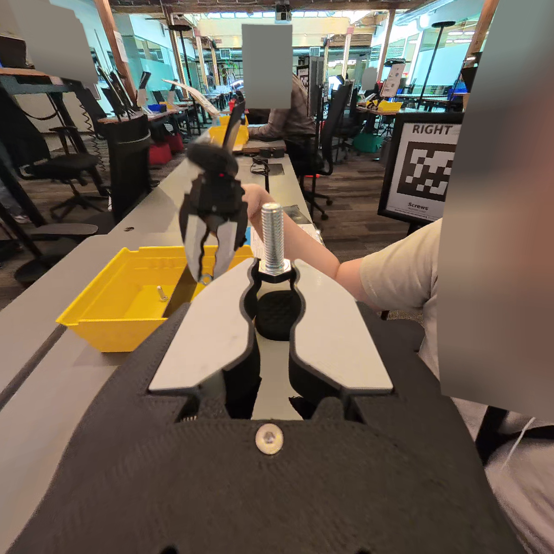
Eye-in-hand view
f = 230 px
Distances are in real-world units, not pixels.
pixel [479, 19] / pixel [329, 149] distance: 5.48 m
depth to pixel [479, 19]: 4.33 m
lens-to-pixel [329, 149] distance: 2.01 m
